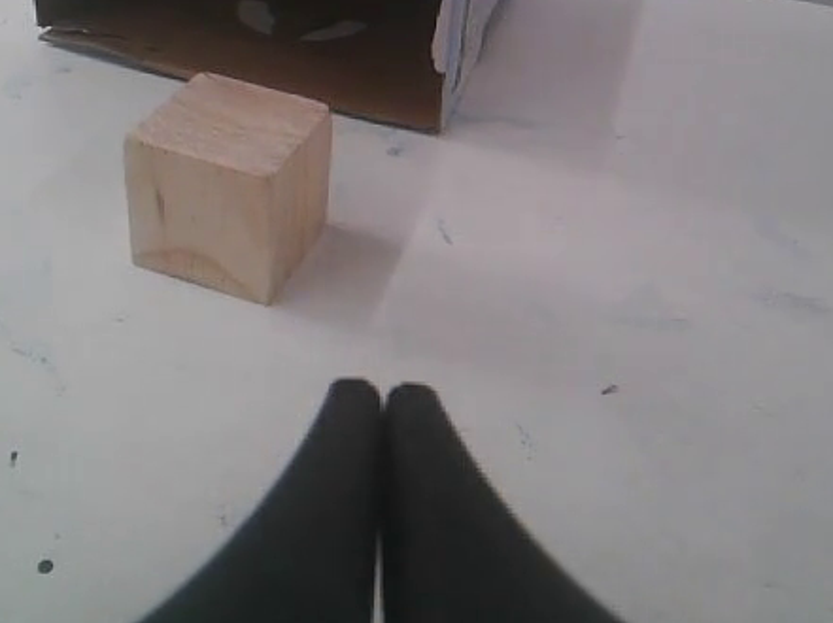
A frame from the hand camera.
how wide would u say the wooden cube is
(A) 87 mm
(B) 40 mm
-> A
